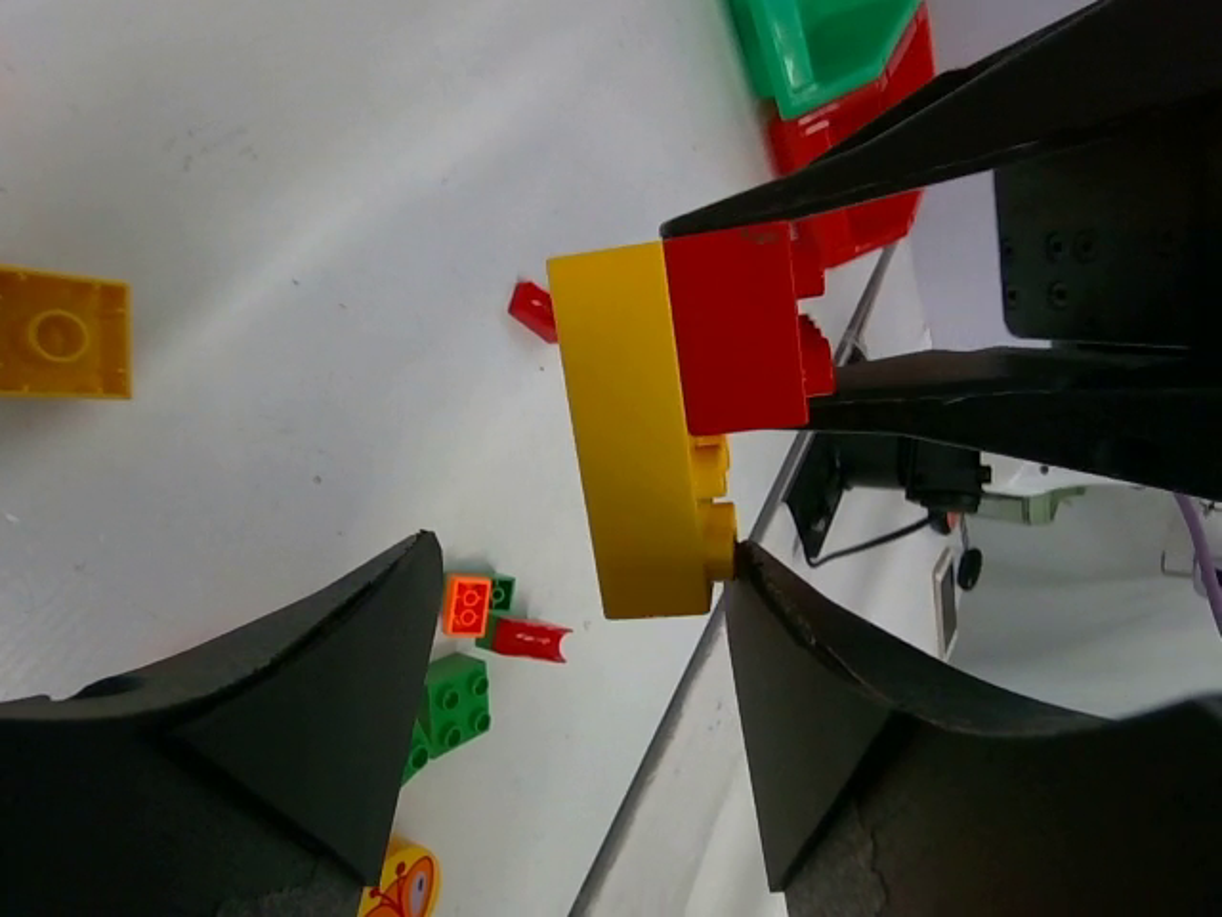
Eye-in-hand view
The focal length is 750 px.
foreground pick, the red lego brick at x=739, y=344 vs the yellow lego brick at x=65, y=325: The red lego brick
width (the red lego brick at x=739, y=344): 19 mm
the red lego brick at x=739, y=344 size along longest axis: 31 mm
